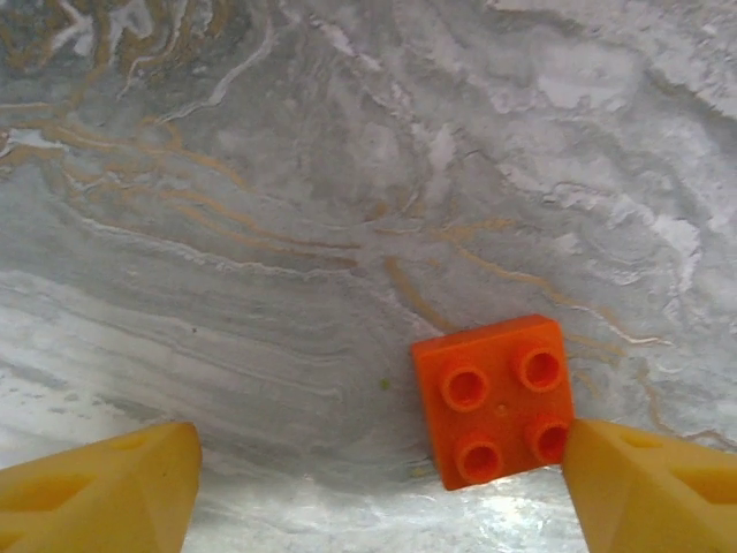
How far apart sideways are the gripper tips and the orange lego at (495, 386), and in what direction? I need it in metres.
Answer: 0.024 to the right
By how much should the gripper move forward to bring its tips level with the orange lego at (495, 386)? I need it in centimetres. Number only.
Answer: 0.7
